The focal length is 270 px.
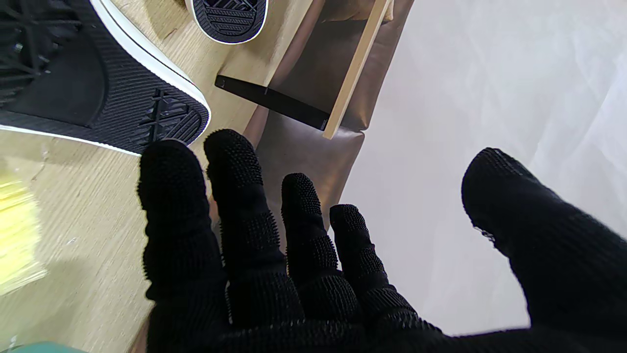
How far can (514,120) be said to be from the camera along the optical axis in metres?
0.542

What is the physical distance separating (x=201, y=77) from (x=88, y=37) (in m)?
0.209

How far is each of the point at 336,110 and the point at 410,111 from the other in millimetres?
261

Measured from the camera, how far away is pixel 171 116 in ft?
0.599

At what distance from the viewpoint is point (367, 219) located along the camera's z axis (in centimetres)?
50.3

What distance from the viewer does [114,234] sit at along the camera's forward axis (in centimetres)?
27.4

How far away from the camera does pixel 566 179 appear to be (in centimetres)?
52.3

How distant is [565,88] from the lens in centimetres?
55.8

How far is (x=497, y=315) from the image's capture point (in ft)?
1.538

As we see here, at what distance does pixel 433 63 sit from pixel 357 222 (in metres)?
0.559

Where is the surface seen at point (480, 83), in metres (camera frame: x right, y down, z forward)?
(0.337, -0.190, 0.560)

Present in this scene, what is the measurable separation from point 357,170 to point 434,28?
14.54 inches

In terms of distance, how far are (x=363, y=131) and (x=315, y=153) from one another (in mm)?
104

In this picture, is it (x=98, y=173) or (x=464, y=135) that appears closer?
(x=98, y=173)

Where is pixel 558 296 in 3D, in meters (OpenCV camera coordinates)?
(0.048, 0.025, 0.053)

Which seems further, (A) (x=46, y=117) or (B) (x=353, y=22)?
(B) (x=353, y=22)

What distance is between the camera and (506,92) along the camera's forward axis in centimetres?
55.5

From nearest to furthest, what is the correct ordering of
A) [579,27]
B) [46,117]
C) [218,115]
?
[46,117]
[218,115]
[579,27]

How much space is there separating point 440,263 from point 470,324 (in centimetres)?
11.3

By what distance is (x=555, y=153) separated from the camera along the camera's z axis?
0.530 metres

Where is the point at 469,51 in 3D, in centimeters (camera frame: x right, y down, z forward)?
(32.3, -26.7, 57.8)

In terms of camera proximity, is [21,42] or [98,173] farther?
[98,173]

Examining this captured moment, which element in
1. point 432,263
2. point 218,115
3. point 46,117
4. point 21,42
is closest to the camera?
point 21,42
